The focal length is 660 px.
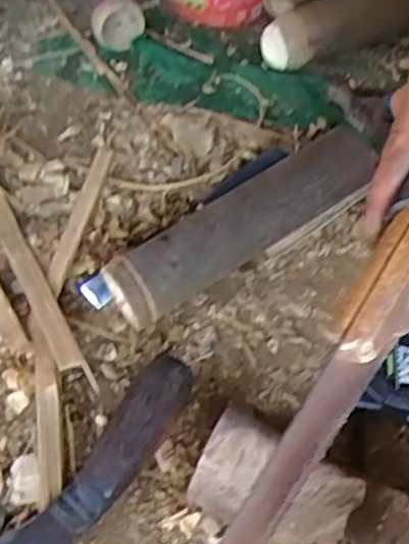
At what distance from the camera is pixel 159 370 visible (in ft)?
1.640

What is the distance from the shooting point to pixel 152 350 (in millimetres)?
548

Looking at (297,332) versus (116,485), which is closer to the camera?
(116,485)

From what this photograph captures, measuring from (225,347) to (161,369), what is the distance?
0.236ft

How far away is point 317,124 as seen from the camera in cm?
67.6

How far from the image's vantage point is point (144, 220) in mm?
612

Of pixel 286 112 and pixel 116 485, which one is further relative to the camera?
pixel 286 112

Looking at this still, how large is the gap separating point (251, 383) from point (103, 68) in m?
0.378

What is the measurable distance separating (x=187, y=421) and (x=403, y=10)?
21.17 inches

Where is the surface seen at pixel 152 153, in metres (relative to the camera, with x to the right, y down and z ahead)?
(-0.051, -0.116, 0.668)

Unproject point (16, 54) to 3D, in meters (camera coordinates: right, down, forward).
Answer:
(-0.193, -0.222, 0.715)

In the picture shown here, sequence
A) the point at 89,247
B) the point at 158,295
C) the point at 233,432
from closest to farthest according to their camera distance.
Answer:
the point at 233,432
the point at 158,295
the point at 89,247

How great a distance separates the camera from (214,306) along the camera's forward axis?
57.0cm

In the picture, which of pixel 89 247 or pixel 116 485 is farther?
pixel 89 247

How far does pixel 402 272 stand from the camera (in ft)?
0.876

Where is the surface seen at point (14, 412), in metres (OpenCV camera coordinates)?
(-0.150, 0.112, 0.522)

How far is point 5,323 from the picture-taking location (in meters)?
0.547

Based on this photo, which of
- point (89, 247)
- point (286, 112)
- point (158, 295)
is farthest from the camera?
point (286, 112)

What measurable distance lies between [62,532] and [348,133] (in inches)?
16.45

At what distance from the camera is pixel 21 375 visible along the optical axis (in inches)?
21.02

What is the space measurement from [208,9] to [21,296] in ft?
1.305

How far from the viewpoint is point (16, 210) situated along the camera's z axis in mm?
615

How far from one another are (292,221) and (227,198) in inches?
2.40
